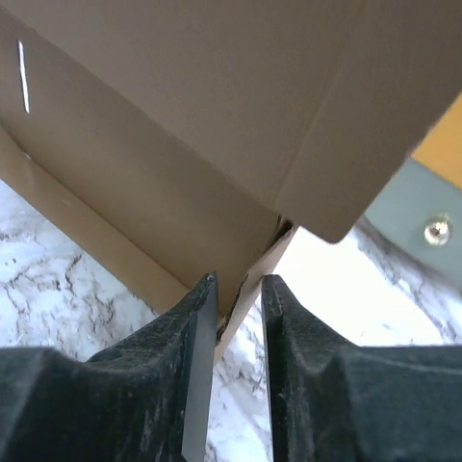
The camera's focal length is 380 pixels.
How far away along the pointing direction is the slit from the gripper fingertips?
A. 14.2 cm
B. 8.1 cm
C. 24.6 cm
A
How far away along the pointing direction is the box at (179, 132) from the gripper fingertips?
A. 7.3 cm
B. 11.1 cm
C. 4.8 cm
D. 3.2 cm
D
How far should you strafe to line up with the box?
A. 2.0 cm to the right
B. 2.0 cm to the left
B
